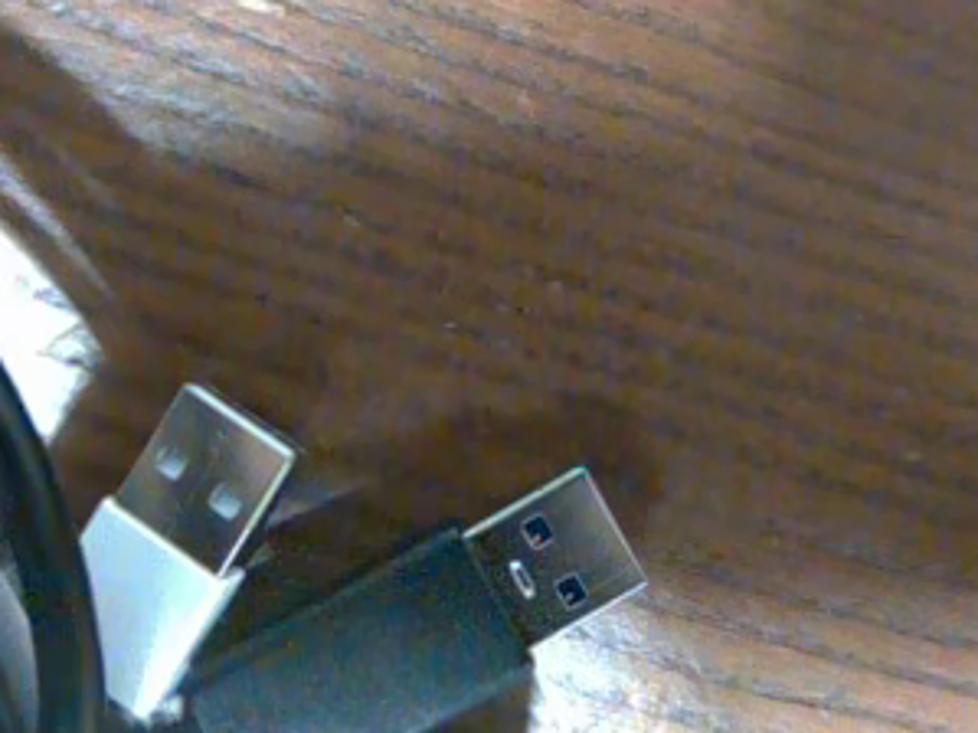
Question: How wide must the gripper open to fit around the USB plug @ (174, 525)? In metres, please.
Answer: I'd say 0.014 metres.

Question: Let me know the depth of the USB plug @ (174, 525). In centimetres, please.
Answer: Its depth is about 9.3 centimetres.

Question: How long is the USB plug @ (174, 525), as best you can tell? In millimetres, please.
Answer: Approximately 25 millimetres.

